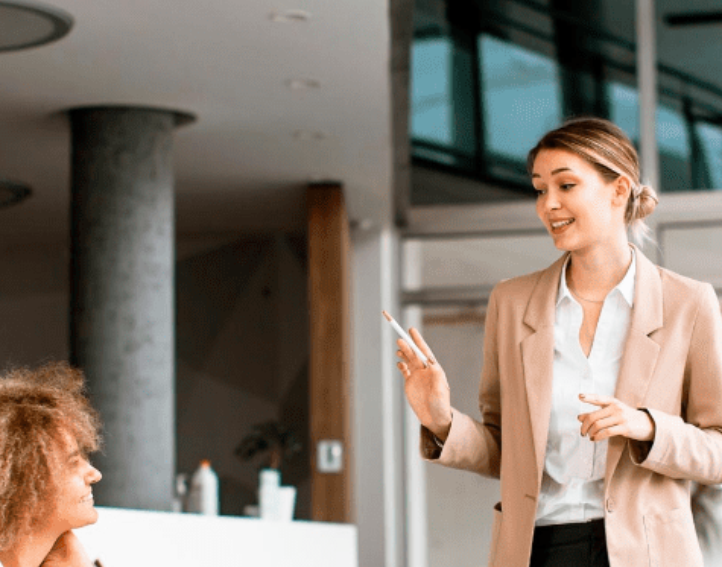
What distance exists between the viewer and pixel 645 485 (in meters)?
2.46

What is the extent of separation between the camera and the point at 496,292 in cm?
274

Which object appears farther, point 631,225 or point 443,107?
point 443,107

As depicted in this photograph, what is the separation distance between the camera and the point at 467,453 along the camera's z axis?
2.62 m

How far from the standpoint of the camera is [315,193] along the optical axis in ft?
27.9

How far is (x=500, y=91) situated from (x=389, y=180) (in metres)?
1.67

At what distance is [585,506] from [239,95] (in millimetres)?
4263

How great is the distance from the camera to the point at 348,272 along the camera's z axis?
9.08 m

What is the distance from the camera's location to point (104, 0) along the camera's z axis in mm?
5195

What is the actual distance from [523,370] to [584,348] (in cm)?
12

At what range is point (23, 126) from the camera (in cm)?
701

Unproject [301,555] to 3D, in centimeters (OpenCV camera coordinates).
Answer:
(-26, 120, 667)

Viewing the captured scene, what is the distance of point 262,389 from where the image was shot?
9.85m

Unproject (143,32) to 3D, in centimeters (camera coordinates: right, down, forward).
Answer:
(-78, -91, 557)

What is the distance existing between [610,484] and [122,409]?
411cm

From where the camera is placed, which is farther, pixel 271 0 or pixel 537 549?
pixel 271 0

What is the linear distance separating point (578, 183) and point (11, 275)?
8260 mm

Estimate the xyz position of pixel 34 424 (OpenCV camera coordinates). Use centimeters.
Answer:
(-46, 20, 219)

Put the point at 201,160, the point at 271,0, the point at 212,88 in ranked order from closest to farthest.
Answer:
the point at 271,0 → the point at 212,88 → the point at 201,160

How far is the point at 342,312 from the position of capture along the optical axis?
8496mm

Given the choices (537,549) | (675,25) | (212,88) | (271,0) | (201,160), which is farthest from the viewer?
(675,25)

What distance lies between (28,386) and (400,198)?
256 inches

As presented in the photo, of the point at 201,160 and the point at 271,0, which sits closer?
the point at 271,0
